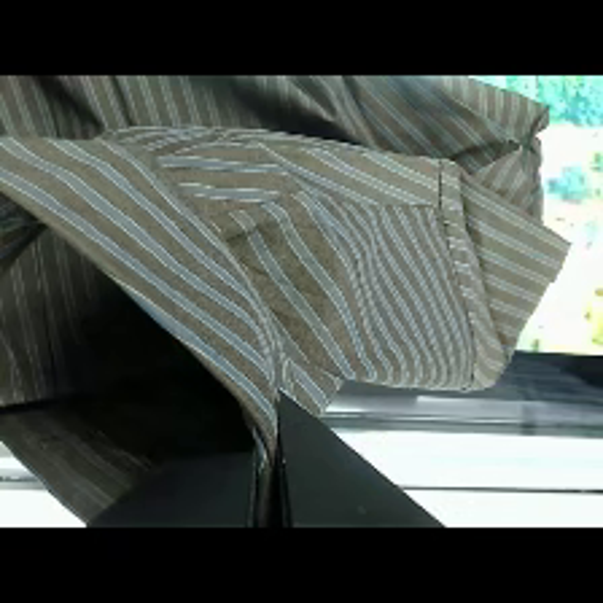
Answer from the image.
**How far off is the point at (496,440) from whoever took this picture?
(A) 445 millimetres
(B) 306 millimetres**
A

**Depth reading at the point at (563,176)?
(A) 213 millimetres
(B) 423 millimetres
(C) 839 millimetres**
B

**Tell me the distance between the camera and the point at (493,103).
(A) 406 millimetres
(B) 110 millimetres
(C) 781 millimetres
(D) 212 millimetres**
A

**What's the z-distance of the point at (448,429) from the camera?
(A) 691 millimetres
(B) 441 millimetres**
B

